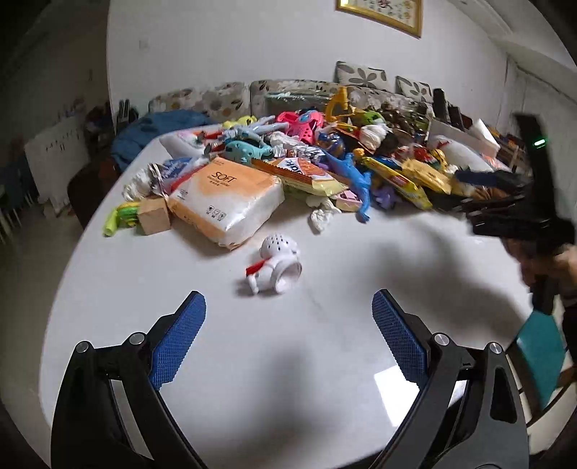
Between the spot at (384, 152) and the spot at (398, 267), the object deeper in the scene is the spot at (384, 152).
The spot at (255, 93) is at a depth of 1.361 m.
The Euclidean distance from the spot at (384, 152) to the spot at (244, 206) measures 0.310 m.
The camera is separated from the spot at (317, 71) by 1.481 m.
